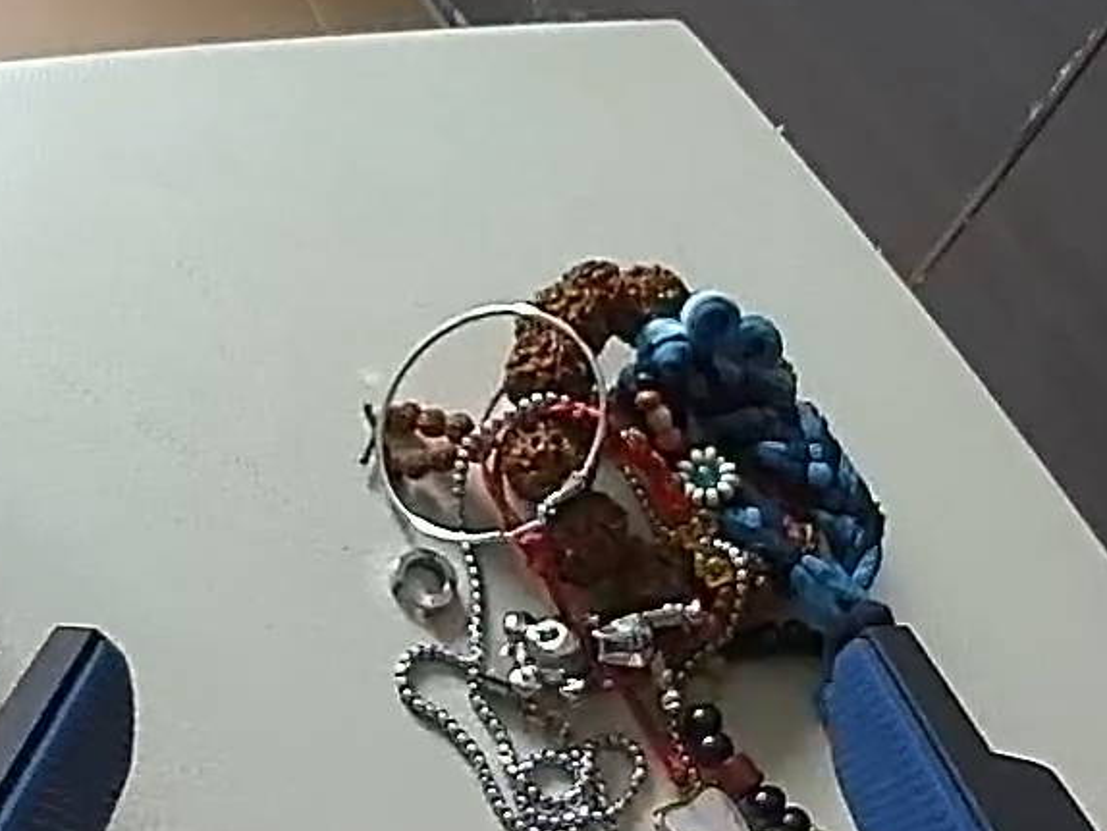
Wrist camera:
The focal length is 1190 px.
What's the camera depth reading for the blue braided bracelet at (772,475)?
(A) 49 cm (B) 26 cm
(B) 26 cm

